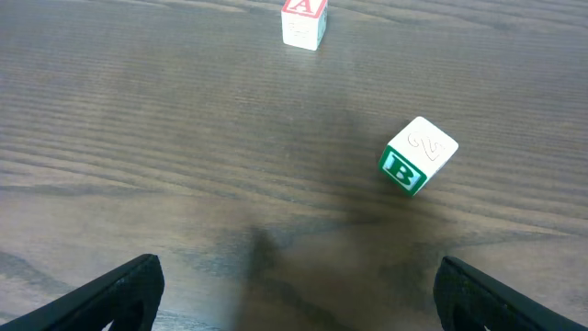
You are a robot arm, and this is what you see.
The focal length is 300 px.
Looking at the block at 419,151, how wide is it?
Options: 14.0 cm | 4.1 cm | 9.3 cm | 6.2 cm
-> 4.1 cm
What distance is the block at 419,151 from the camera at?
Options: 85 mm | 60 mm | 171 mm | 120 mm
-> 171 mm
